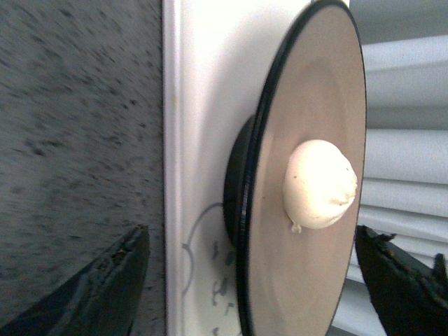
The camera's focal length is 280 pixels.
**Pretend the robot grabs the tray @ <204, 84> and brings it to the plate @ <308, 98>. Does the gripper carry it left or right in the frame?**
right

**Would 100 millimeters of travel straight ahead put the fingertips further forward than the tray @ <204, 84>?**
yes

